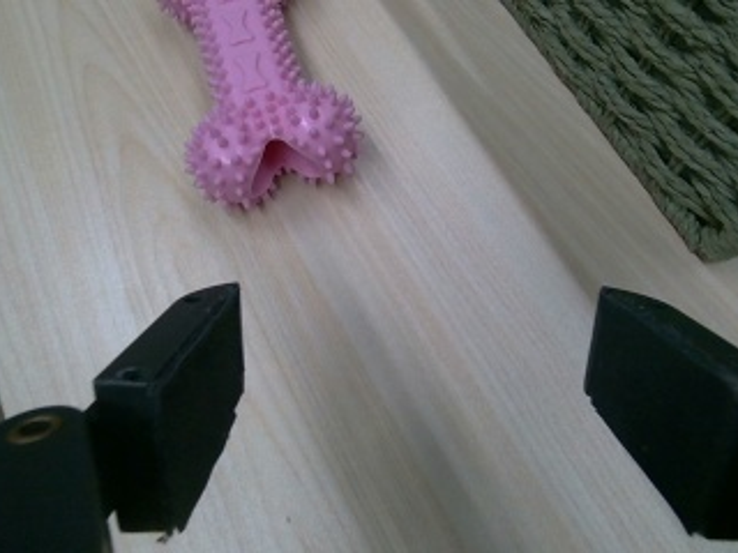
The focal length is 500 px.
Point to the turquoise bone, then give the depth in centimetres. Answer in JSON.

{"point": null, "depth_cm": null}

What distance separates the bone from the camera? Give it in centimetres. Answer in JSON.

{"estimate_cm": 16}

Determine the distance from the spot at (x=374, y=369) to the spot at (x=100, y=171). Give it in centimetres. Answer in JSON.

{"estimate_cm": 13}

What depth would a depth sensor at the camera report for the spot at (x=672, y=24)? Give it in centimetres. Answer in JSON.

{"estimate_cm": 14}

